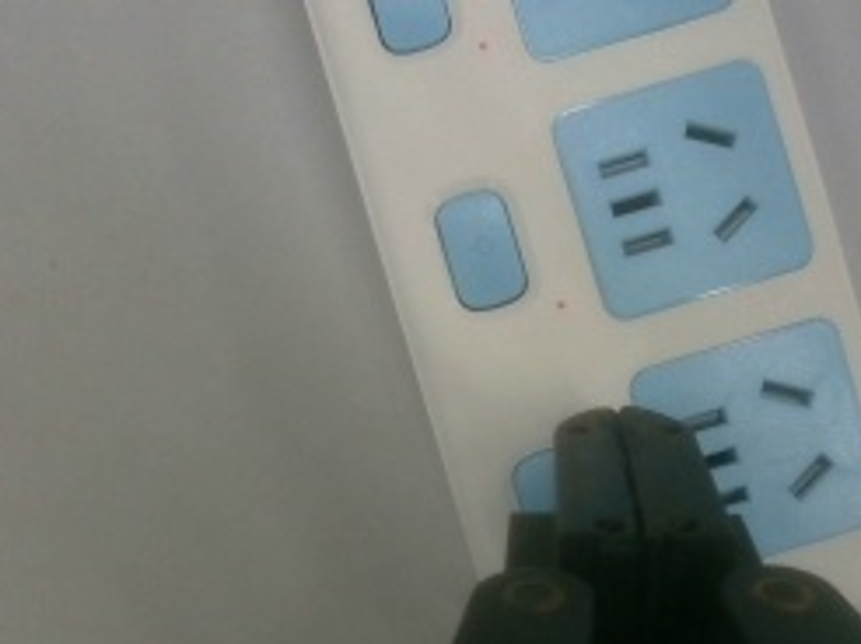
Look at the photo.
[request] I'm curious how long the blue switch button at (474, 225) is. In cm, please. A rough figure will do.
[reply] 2 centimetres.
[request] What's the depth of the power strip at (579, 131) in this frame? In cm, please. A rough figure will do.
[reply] 12 centimetres.
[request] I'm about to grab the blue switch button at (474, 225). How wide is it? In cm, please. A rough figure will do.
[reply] 1 centimetre.
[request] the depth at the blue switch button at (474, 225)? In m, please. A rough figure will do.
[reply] 0.12 metres.
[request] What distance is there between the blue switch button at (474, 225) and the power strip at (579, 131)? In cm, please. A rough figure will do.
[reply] 2 centimetres.
